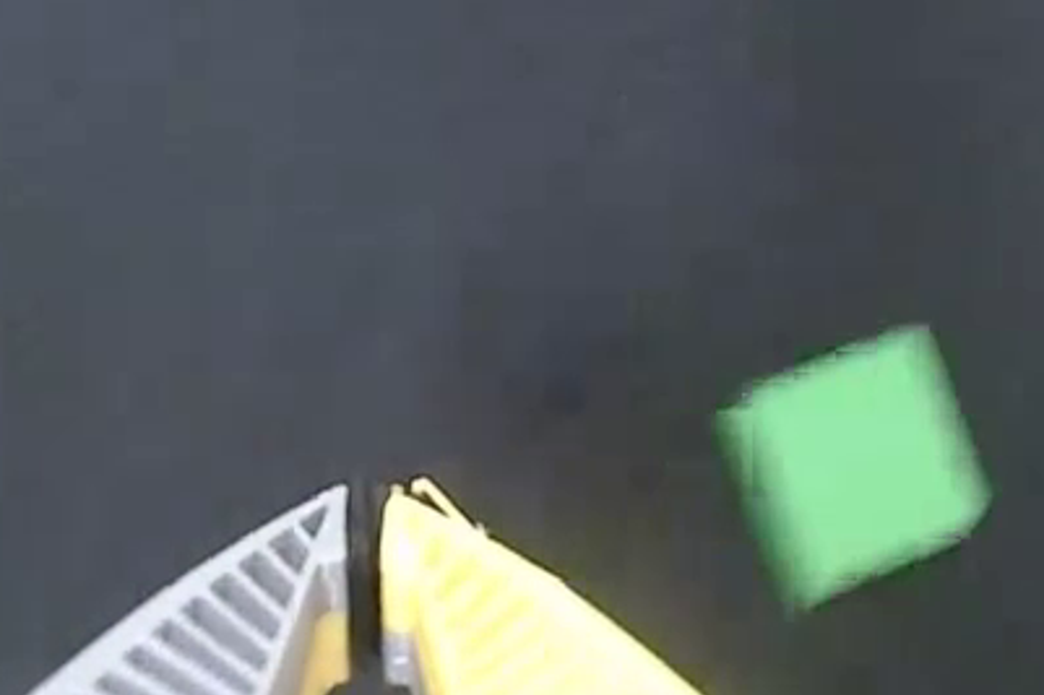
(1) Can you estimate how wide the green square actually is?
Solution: Roughly 40 millimetres.
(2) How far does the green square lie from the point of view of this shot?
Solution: Roughly 193 millimetres.
